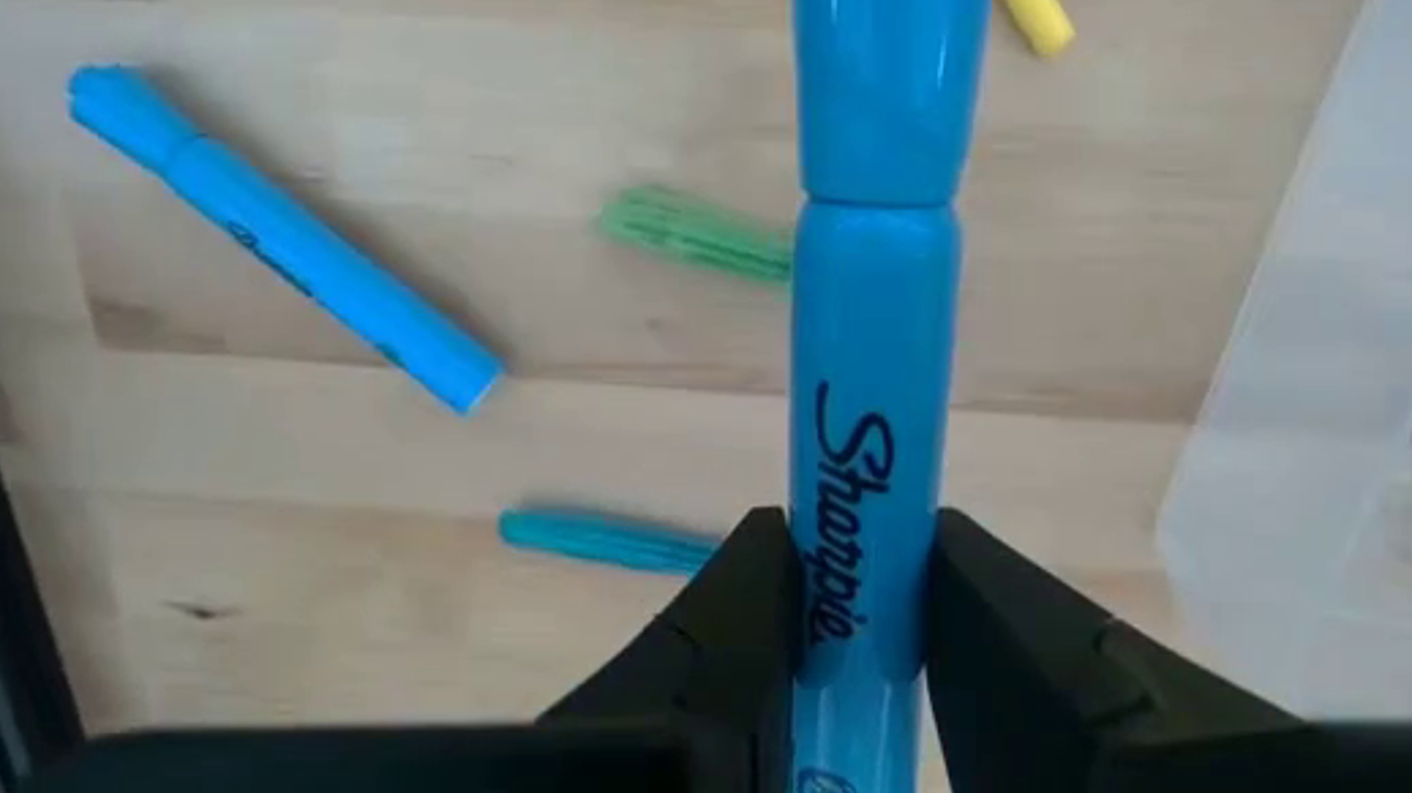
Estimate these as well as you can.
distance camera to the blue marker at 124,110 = 20.9 cm
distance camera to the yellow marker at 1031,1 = 19.4 cm
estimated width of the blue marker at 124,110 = 1.6 cm
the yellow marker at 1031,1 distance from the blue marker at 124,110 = 21.4 cm
